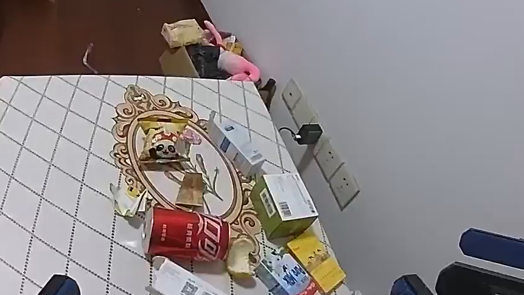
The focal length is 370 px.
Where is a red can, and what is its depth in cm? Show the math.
Position in the image: (171, 233)
Opposite edges: (143, 229), (228, 242)
Span in the image = √((228 − 143)² + (242 − 229)²) = 86 px
Actual span ≈ 11.3 cm
Distance from the camera = focal length × actual span ÷ span in the image = 370 × 11.3 ÷ 86 = 48.6 cm
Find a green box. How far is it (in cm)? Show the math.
Position in the image: (280, 197)
Opposite edges: (267, 174), (297, 234)
Span in the image = √((297 − 267)² + (234 − 174)²) = 67 px
Actual span ≈ 10.7 cm
Distance from the camera = focal length × actual span ÷ span in the image = 370 × 10.7 ÷ 67 = 59.1 cm
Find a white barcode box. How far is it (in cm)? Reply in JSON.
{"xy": [175, 288], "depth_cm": 44.6}
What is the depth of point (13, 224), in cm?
45.1
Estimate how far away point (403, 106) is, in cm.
79.2
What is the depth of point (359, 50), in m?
0.893
